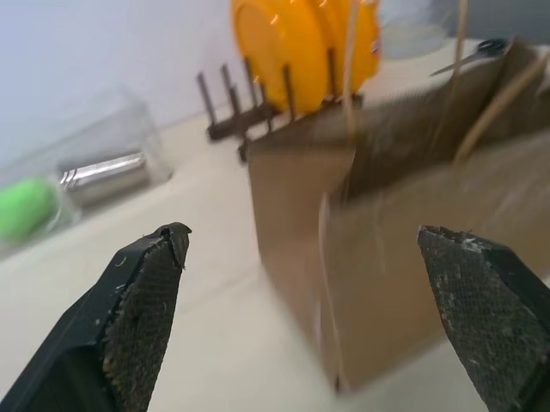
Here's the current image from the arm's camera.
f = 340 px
Guess how far the spot at <260, 51> is from the lens. (in mm) Number only.
433
Please report the distance between the lens and the spot at <68, 214>. (in mm) Number only.
399
What's the z-distance of the spot at <474, 271> from the camera? (in mm) Number only.
74
Which is the more faraway one, the spot at <307, 372> or the spot at <479, 251>?
spot at <307, 372>
Please verify whether the lens is less than 600 mm from the spot at <78, 215>. (Y/N)
Y
Roughly how far is the spot at <474, 271> from the spot at <260, 51> in the actual scene? (in mm) Number only.
424
How far do you reckon the spot at <78, 215> is from the spot at <312, 101>? (in mm) Number only.
316
please estimate depth for the spot at <312, 101>
(in mm) Number only.
420
